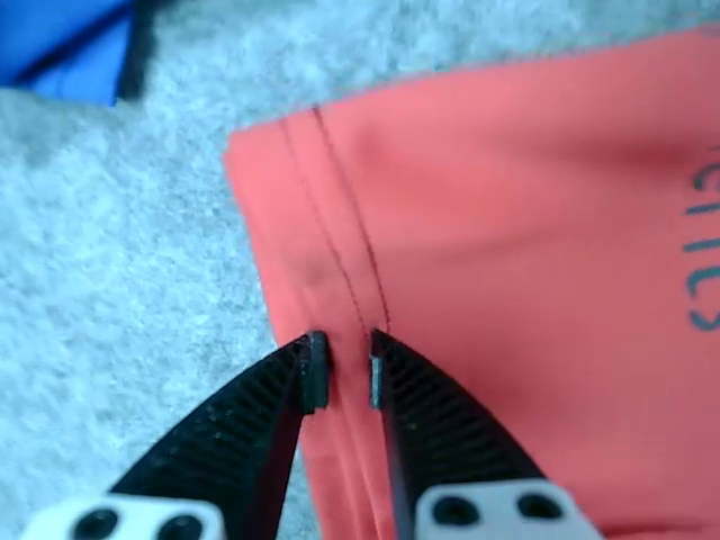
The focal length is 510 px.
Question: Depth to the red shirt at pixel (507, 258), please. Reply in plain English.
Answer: Seen from the camera, the red shirt at pixel (507, 258) lies at a depth of 12.7 centimetres.

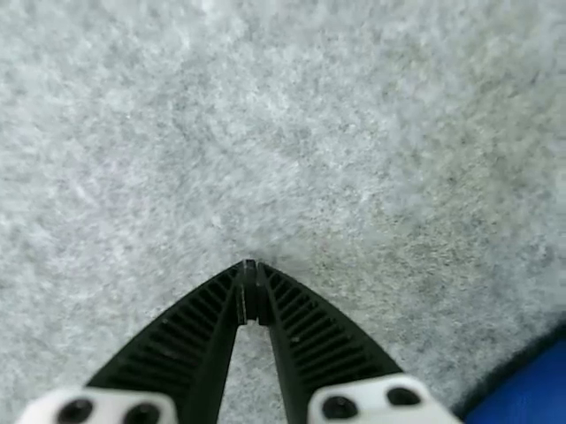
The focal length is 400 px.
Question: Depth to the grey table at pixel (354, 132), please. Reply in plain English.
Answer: Seen from the camera, the grey table at pixel (354, 132) lies at a depth of 11.4 centimetres.

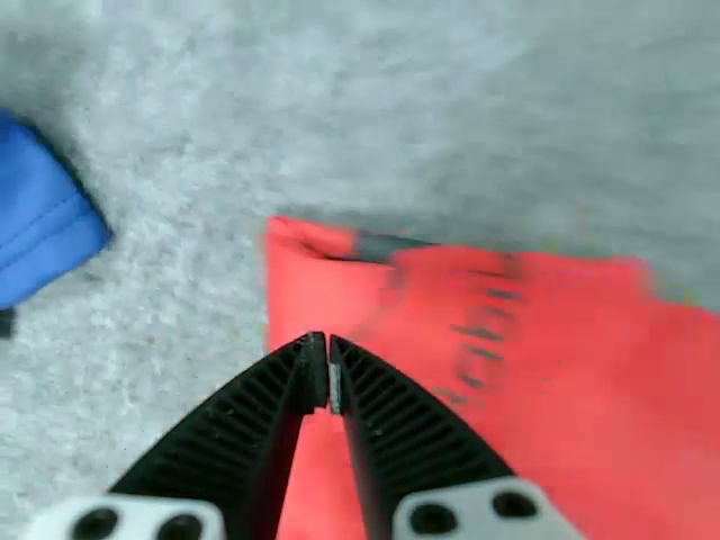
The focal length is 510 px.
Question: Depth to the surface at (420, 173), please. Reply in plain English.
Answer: Seen from the camera, the surface at (420, 173) lies at a depth of 16.1 centimetres.

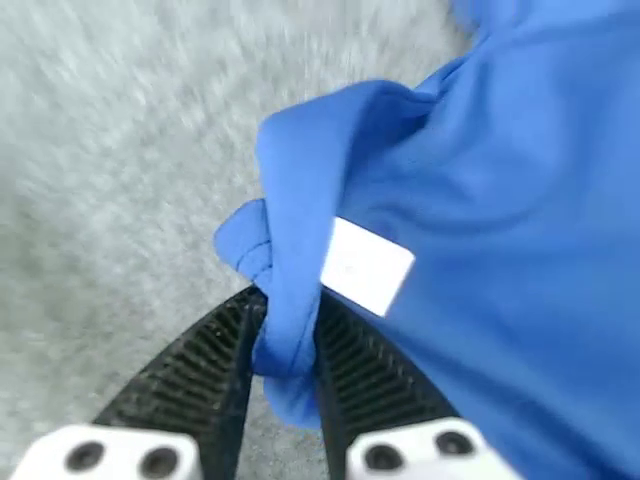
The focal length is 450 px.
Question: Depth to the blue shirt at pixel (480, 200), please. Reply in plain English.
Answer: Seen from the camera, the blue shirt at pixel (480, 200) lies at a depth of 17.0 centimetres.

